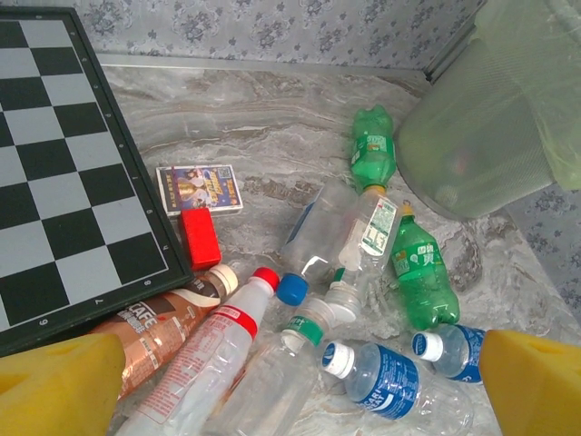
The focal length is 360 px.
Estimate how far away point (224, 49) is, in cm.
54.6
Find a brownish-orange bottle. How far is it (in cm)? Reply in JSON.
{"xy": [152, 327], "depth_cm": 28.4}
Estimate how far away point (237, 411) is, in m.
0.28
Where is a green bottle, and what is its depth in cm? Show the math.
Pixel: (430, 300)
Endpoints: (402, 217), (438, 324)
Span in the image = sqrt((438 - 402)^2 + (324 - 217)^2) = 113 px
Actual span: about 13.9 cm
Depth = focal length * actual span / span in the image = 360 * 13.9 / 113 = 44.3 cm
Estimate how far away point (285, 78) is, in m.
0.57
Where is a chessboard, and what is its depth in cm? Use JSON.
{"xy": [89, 245], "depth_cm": 30.7}
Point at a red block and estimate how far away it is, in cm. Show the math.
Pixel: (198, 232)
Endpoints: (192, 210), (208, 268)
Span in the image = sqrt((208 - 192)^2 + (268 - 210)^2) = 60 px
Actual span: about 6.3 cm
Depth = focal length * actual span / span in the image = 360 * 6.3 / 60 = 37.8 cm
